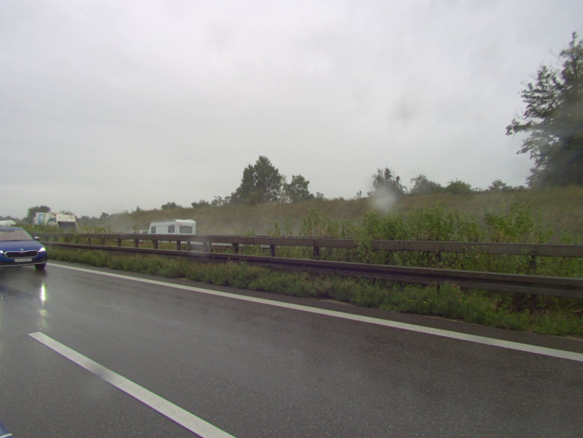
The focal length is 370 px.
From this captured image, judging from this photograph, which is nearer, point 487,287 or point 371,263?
point 487,287

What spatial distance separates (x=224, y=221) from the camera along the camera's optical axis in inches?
2017

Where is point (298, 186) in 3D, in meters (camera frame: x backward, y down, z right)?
(-74.63, -6.31, 1.22)

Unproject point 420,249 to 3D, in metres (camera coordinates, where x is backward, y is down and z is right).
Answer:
(-6.94, 0.53, 2.33)

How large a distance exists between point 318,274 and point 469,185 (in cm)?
3508

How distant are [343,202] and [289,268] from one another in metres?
37.0

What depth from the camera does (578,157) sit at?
37550mm

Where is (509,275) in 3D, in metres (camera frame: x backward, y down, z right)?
(-5.86, 0.84, 3.29)

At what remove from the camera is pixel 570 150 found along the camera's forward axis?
3762 centimetres

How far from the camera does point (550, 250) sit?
5728 mm

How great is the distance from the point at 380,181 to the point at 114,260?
6519cm

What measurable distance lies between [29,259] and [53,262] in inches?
149

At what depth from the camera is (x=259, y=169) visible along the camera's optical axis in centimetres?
7054

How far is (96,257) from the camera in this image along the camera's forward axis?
45.7 feet

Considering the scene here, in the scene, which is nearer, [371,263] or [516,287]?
[516,287]

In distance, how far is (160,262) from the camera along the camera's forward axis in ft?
36.6

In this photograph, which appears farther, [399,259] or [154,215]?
[154,215]

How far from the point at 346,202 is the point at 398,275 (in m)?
38.6

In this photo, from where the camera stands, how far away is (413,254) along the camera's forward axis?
746 centimetres

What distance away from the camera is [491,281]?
19.9 ft

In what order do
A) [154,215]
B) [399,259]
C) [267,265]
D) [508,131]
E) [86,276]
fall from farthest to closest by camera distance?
[154,215] > [508,131] > [86,276] > [267,265] > [399,259]

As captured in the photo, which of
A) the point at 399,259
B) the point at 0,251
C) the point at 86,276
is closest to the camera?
the point at 399,259

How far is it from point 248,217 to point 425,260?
4301cm
